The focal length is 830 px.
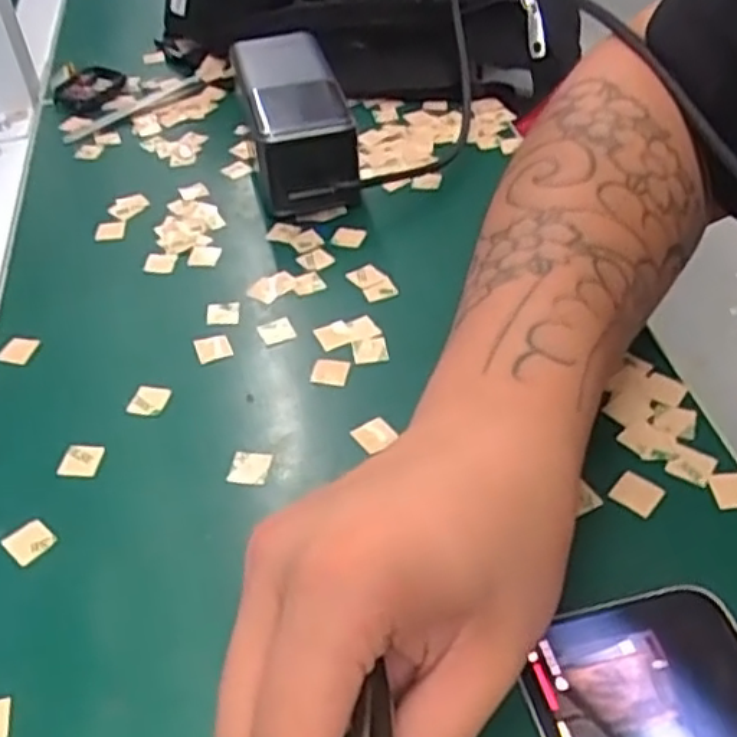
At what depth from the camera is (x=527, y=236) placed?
31.1 centimetres

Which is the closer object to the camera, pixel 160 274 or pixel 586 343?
pixel 586 343

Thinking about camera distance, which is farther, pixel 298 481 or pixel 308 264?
pixel 308 264

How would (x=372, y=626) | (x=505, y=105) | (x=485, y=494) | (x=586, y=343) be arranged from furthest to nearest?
(x=505, y=105)
(x=586, y=343)
(x=485, y=494)
(x=372, y=626)

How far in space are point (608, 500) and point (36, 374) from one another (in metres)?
0.25

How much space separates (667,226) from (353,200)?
0.18 m

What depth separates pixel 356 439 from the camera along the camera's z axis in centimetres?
33.8

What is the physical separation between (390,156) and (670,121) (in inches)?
7.47

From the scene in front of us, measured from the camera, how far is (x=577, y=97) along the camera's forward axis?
1.169ft

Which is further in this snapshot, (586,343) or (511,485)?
(586,343)

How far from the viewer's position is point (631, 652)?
0.841 ft

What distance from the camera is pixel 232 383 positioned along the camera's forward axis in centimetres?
36.5

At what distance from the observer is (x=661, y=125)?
1.119 feet

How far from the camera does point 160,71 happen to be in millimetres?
622

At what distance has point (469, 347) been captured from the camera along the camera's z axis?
0.28 m

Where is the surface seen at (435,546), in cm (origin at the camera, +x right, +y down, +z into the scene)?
(1.6, 4.2, 19.8)

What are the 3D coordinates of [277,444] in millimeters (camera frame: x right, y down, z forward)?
(-37, 31, 336)

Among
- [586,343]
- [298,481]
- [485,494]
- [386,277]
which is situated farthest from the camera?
[386,277]

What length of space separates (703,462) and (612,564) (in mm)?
64

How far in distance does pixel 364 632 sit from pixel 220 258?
28.5 centimetres

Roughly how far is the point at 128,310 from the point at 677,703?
0.29 m

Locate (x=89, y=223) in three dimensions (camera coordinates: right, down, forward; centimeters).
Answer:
(-15.5, -8.0, 46.1)

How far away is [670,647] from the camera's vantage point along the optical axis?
0.26 m
